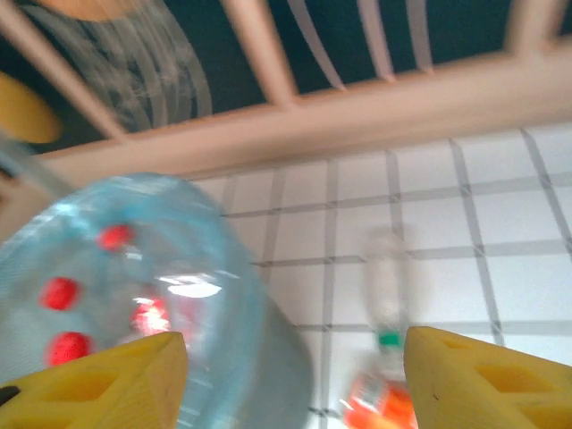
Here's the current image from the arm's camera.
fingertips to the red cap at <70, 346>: 263 mm
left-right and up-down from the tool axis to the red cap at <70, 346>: left 174 mm, down 143 mm
